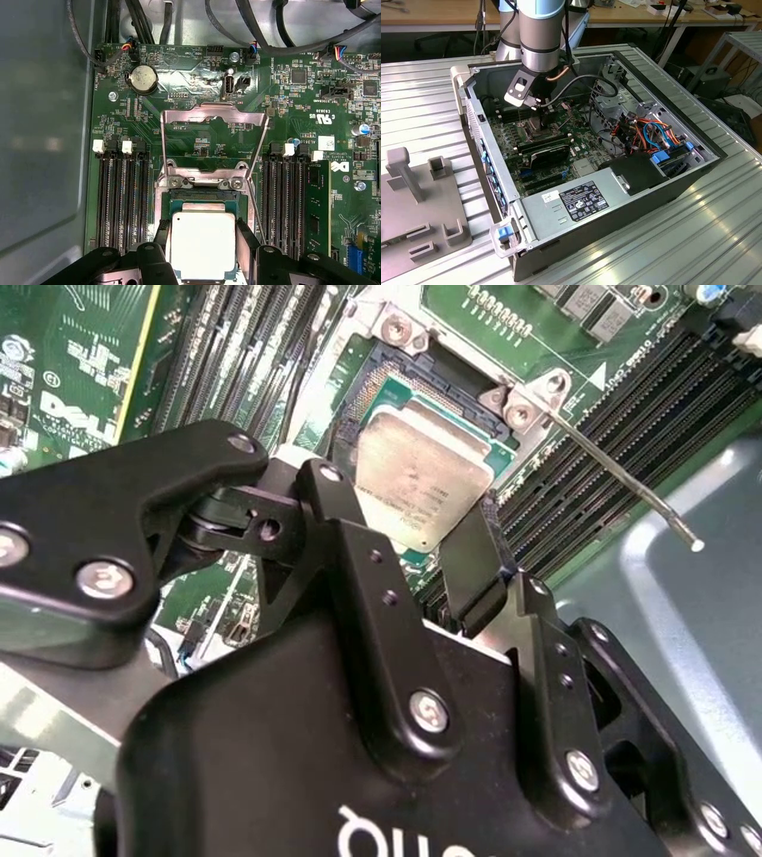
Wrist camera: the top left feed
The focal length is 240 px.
Question: How wide is the coin battery at 143,78 where the fingers would close on it? Report lengths in centimeters.
Answer: 2.2 cm

